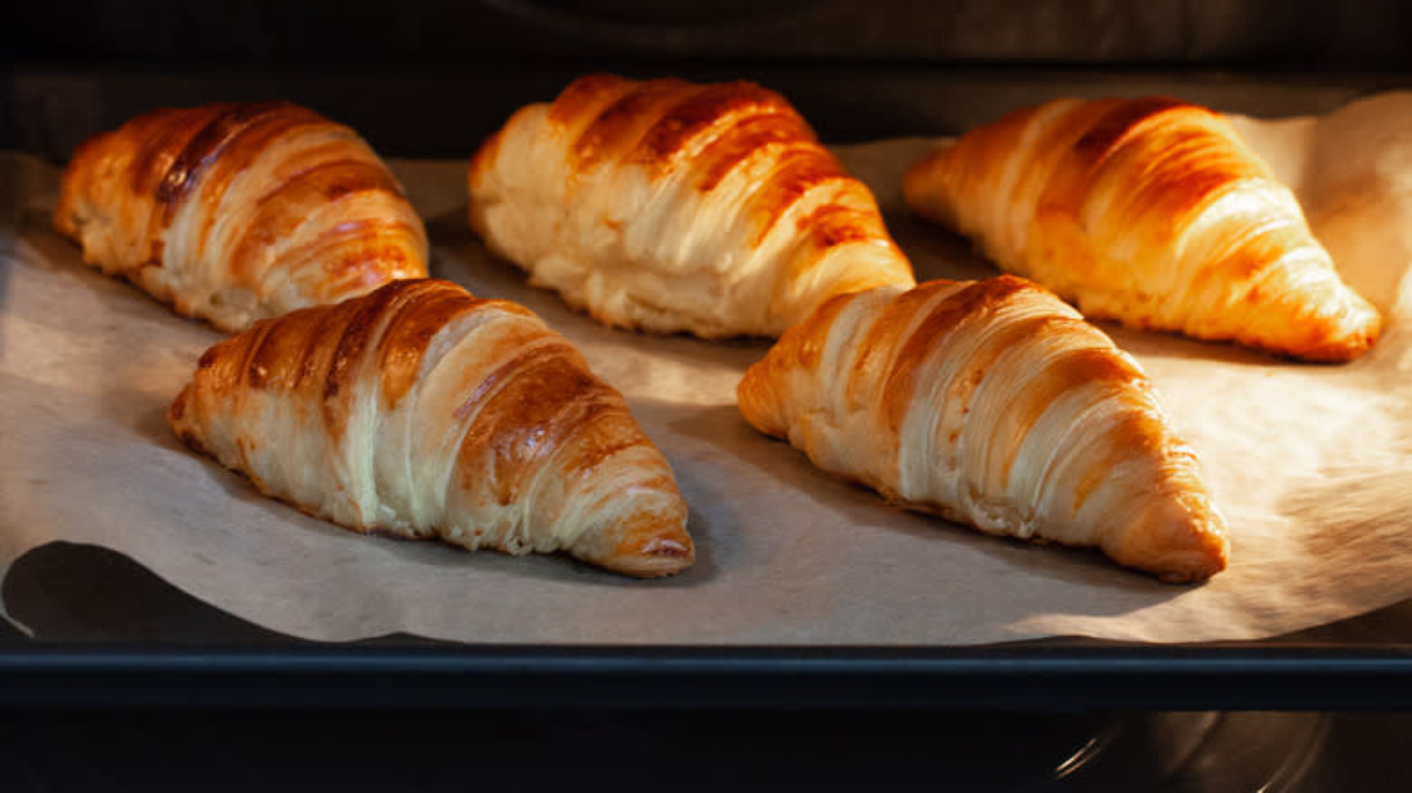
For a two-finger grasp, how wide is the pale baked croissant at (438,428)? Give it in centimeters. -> The pale baked croissant at (438,428) has a width of 6.2 centimeters.
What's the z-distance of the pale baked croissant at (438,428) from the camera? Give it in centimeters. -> The z-distance from the camera to the pale baked croissant at (438,428) is 52.9 centimeters.
